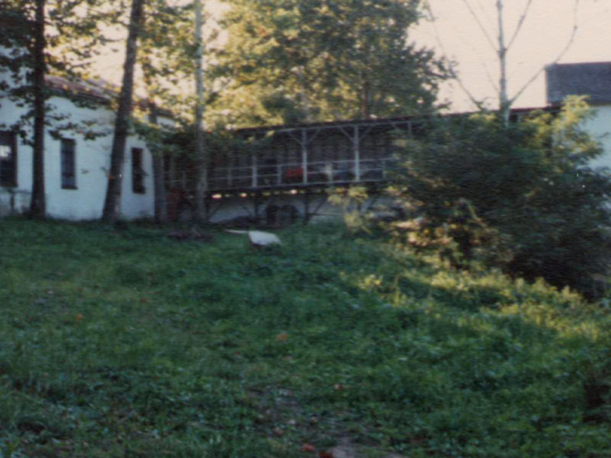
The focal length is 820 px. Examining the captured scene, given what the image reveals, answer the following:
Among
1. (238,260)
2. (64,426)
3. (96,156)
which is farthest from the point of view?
(96,156)

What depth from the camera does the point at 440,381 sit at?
6.27 m

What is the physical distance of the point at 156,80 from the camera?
50.0ft

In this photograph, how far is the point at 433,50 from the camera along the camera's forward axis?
22.8 ft

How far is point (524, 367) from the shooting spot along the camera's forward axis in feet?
21.4

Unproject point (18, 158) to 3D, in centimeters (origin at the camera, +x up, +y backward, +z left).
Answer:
(172, -2010, 698)

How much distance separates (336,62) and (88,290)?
406cm

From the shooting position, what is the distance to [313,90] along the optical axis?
7591mm

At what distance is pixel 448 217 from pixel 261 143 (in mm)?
3413

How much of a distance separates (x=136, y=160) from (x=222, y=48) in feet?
23.6

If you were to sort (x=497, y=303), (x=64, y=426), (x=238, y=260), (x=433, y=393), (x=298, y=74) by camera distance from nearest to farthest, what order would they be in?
(x=64, y=426), (x=433, y=393), (x=298, y=74), (x=497, y=303), (x=238, y=260)

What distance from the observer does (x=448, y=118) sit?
33.1ft

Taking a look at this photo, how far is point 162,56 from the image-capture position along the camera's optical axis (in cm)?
1469

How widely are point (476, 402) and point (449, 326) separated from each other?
2.22 m

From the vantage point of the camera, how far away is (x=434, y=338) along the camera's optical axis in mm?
7727

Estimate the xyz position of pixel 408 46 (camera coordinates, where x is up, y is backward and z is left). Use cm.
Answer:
(158, -700, -89)

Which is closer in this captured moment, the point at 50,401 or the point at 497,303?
the point at 50,401

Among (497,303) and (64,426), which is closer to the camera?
(64,426)

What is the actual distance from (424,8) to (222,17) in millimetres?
3496

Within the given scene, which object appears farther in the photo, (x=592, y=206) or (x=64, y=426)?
(x=592, y=206)

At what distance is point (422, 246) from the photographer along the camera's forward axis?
37.6ft

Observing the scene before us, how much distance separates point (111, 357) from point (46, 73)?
12.3 m

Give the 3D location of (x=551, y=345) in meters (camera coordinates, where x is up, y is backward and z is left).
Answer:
(-1.03, -7.24, -2.19)
